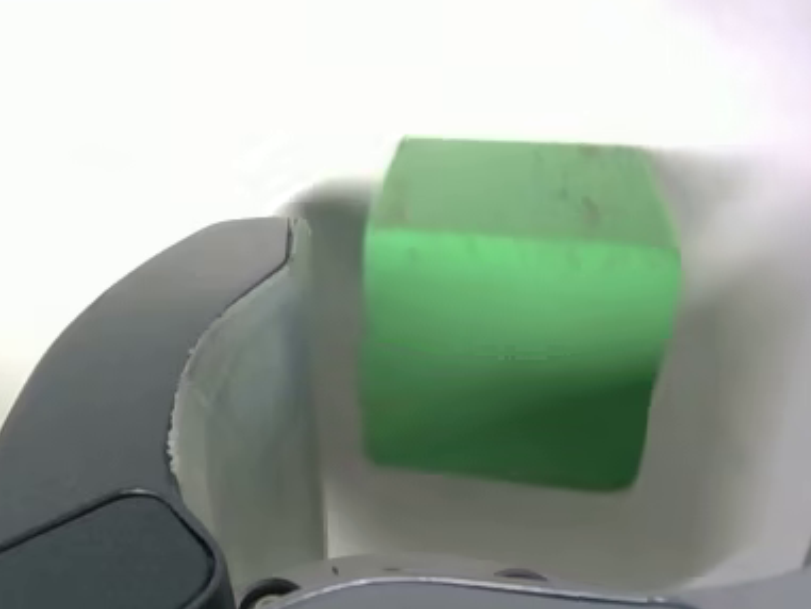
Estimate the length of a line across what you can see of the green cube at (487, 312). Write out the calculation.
Real span ≈ 3.8 cm
Edges: (364, 308), (670, 320)
Apparent span = √((670 − 364)² + (320 − 308)²) = 306 px
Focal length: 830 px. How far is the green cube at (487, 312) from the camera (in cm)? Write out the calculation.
Distance from the camera = focal length × real span ÷ apparent span = 830 × 3.8 ÷ 306 = 10.3 cm
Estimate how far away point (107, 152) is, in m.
0.155
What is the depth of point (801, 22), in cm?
12.0
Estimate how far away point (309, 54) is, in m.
0.138
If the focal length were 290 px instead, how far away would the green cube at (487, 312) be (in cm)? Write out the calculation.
Distance from the camera = focal length × real span ÷ apparent span = 290 × 3.8 ÷ 306 = 3.6 cm
